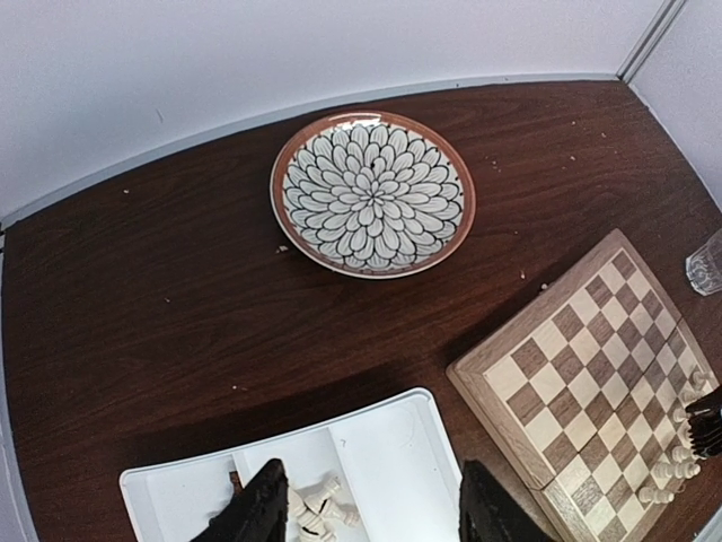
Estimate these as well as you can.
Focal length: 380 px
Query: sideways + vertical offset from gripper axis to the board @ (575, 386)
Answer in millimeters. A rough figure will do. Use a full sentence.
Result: The sideways and vertical offset from the gripper's axis to the board @ (575, 386) is 193 millimetres right and 136 millimetres down.
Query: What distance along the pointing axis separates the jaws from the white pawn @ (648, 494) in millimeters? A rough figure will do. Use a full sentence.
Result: Moving straight along its axis, the tool tip reaches the level of the white pawn @ (648, 494) after 100 millimetres.
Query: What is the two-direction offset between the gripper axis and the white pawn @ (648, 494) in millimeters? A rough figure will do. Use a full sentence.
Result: The horizontal and vertical correction to target the white pawn @ (648, 494) is 277 millimetres right and 220 millimetres down.
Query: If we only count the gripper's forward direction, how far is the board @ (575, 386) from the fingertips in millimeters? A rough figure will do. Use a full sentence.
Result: For the fingertips to be even with the board, the arm must advance 189 millimetres.
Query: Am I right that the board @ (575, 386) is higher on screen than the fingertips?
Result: Yes.
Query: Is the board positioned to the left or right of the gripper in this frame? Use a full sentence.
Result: For alignment with the board, the direction of travel is right.
